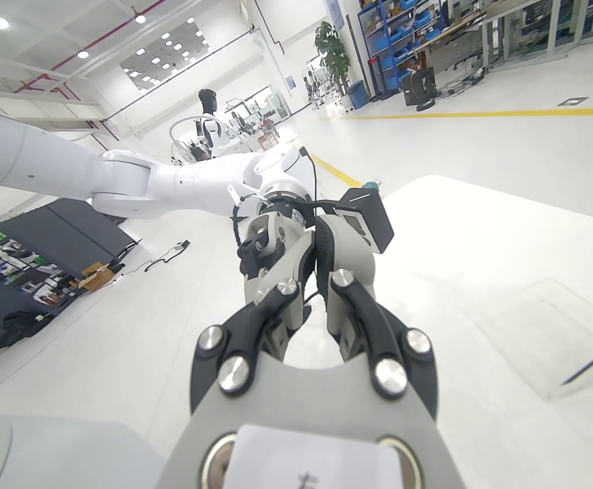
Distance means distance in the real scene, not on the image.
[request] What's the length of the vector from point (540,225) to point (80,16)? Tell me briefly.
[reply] My estimate is 7.48 m.
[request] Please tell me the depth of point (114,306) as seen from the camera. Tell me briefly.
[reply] The camera is 2.54 m from point (114,306).
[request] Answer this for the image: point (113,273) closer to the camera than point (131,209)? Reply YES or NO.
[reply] NO
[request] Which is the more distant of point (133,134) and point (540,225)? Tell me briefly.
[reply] I'd go with point (133,134).
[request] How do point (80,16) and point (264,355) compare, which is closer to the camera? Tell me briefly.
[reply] Closer: point (264,355)
